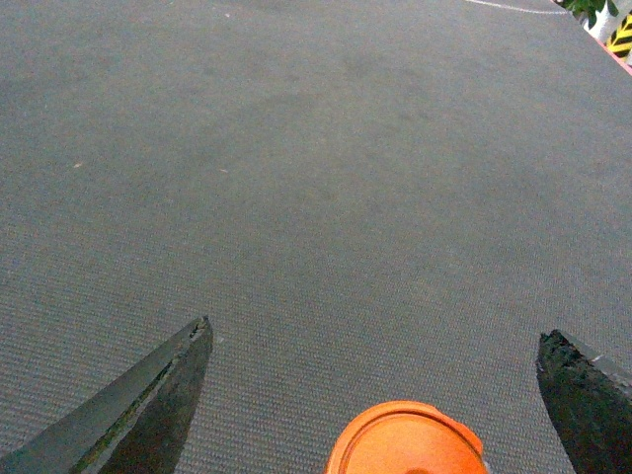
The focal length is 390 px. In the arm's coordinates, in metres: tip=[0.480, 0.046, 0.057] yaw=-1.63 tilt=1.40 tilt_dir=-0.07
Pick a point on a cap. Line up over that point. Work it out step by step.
Cap: pixel (408, 440)
Spot straight below the gripper: (317, 467)
Gap right in the picture ≈ 0.014 m
Gap up in the picture ≈ -0.020 m (measured in the arm's xy plane; from this camera angle, the point appears above the landing spot)
Picture right, in the arm's axes = (cos(yaw), sin(yaw)) = (cos(-1.63), sin(-1.63)) = (-0.059, -0.998)
Picture up, in the arm's axes = (-sin(yaw), cos(yaw)) = (0.998, -0.059)
Move = gap right × picture right + gap up × picture up = 0.014 × (-0.059, -0.998) + (-0.020) × (0.998, -0.059) = (-0.021, -0.013) m
Goal = tip + move = (0.480, 0.046) + (-0.021, -0.013) = (0.459, 0.033) m
Distance to move = √((-0.021)² + (-0.013)²) = 0.025 m
Lined up to begin with (within 0.02 m)? 0.025 ≥ 0.02, so no
